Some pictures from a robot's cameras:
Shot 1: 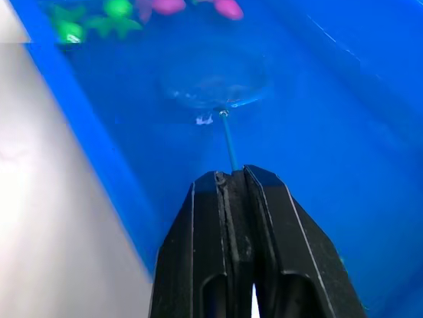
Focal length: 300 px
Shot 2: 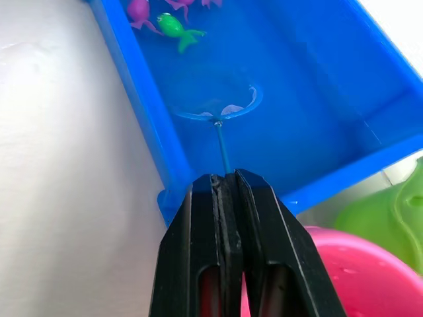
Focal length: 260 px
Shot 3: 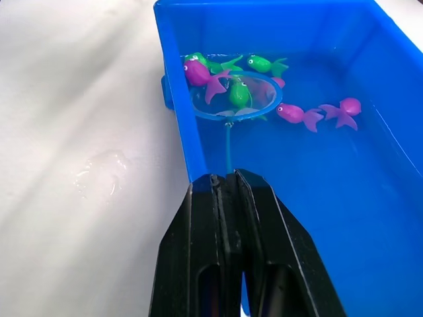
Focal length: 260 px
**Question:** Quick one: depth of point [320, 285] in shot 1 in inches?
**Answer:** About 2.2 in.

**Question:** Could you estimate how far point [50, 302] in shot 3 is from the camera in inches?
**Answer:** About 5.9 in.

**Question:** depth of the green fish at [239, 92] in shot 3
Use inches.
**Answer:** About 8.1 in.

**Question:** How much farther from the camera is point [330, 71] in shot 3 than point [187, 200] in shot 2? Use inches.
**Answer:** 7.3 in.

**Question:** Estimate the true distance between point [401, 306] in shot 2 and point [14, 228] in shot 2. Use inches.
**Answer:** About 8.5 in.

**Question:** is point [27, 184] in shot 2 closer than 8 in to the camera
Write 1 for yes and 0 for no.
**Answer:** 1

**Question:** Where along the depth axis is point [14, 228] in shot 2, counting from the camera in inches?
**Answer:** About 6.0 in.

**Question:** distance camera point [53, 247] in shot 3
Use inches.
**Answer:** About 6.5 in.

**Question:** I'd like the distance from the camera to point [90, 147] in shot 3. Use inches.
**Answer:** About 8.1 in.

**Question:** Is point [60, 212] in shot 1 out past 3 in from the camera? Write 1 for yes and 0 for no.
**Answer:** 1

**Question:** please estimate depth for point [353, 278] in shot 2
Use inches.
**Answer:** About 5.3 in.

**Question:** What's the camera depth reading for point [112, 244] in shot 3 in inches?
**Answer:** About 6.8 in.

